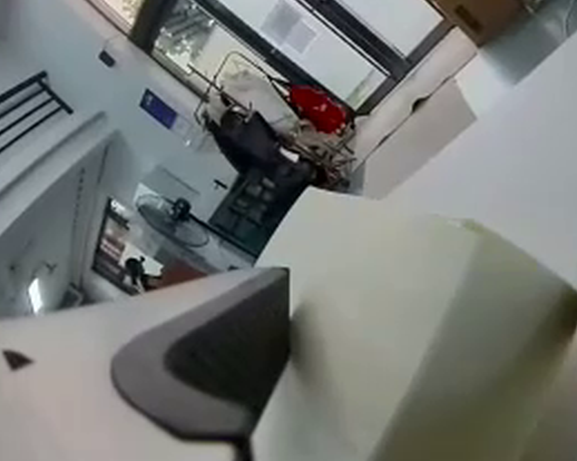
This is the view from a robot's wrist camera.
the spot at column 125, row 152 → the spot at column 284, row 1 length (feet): 9.3
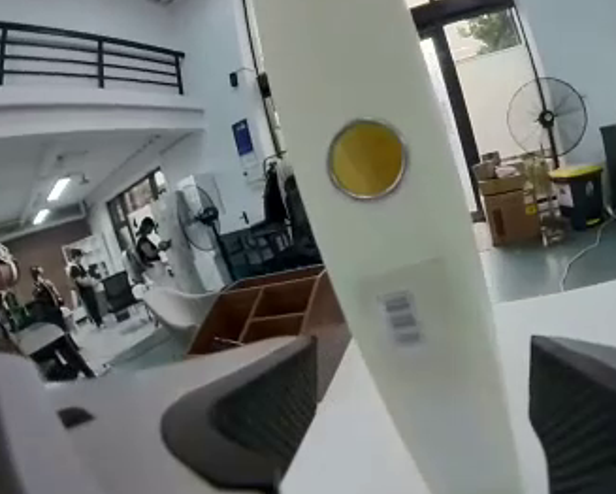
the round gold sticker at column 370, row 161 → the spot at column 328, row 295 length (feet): 1.1
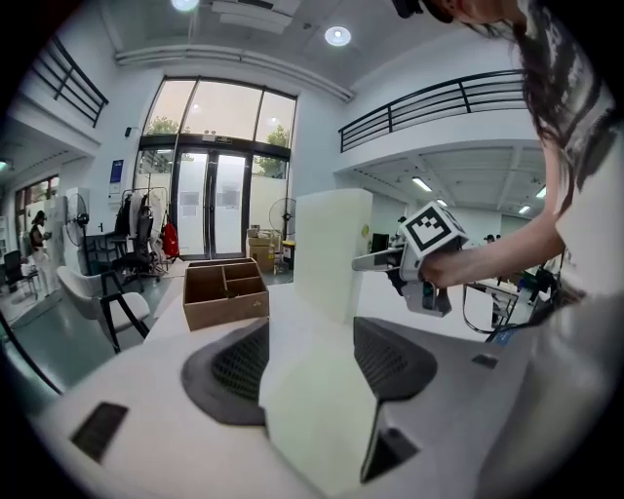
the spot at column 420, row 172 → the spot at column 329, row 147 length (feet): 8.0
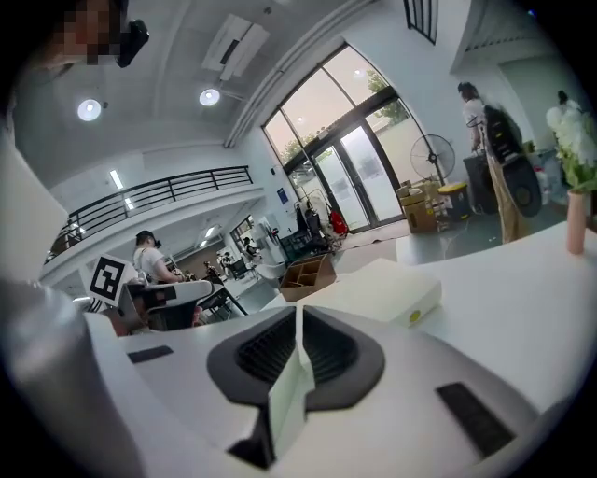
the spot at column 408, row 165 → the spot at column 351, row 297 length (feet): 10.5
